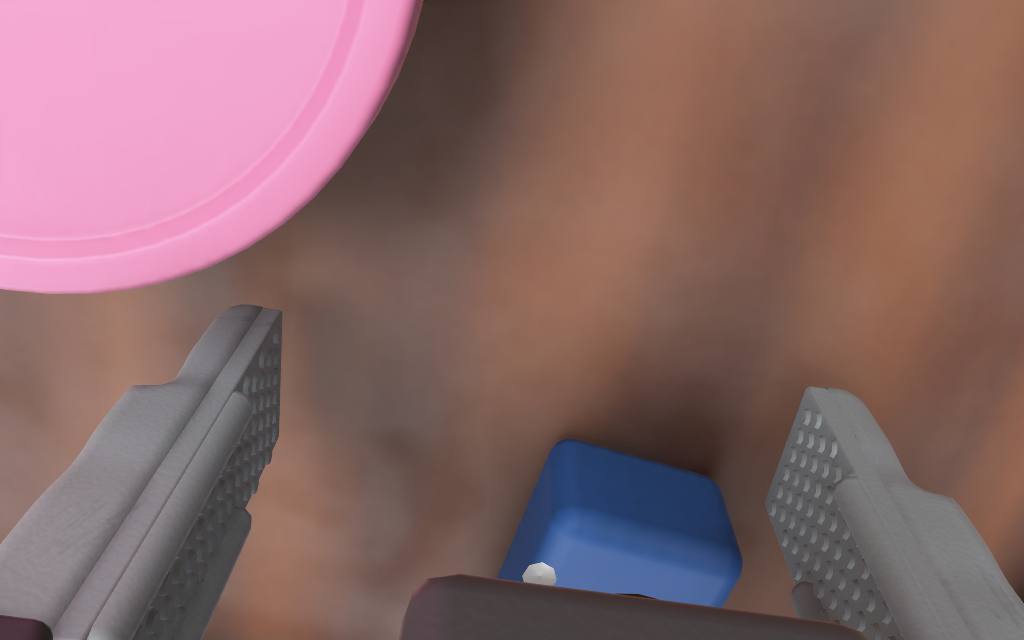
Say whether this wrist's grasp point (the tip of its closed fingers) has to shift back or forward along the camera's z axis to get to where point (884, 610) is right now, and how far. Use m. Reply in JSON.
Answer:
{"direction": "back", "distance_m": 0.043}

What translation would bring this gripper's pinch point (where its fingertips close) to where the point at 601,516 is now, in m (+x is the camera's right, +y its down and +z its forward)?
(0.012, 0.020, 0.002)

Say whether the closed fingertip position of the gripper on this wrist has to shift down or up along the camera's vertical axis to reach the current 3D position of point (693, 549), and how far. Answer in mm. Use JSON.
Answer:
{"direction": "down", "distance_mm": 27}

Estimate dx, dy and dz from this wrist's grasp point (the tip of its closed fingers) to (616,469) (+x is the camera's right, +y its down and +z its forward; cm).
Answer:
(1.7, 1.4, 1.7)

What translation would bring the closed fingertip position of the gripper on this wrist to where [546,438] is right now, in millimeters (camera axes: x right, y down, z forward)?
(3, 9, 27)

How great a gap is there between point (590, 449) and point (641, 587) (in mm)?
30

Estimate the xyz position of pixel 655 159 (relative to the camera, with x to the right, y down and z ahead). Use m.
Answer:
(0.026, -0.030, 0.155)

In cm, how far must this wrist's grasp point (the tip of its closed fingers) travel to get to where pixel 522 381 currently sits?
2.1

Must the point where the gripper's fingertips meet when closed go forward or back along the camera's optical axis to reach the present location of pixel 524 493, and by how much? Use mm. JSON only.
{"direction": "forward", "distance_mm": 33}

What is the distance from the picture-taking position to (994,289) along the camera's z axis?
0.542 ft

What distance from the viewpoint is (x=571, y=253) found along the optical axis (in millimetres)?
164

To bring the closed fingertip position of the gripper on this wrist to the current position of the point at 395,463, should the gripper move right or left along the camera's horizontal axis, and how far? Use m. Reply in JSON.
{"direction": "left", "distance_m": 0.031}

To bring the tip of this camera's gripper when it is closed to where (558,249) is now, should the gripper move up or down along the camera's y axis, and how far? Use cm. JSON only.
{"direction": "up", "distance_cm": 3.1}

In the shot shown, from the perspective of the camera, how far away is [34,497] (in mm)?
194

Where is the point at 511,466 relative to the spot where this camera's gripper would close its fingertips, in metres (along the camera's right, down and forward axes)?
(-0.005, 0.016, 0.030)

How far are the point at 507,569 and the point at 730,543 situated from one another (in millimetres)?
50

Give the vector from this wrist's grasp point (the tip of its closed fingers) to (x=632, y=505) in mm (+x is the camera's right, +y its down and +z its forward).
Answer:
(19, 19, 8)

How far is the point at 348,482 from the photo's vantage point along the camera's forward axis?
19.0 centimetres

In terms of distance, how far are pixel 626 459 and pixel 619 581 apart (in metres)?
0.027

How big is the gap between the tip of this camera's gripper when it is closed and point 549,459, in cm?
2.4
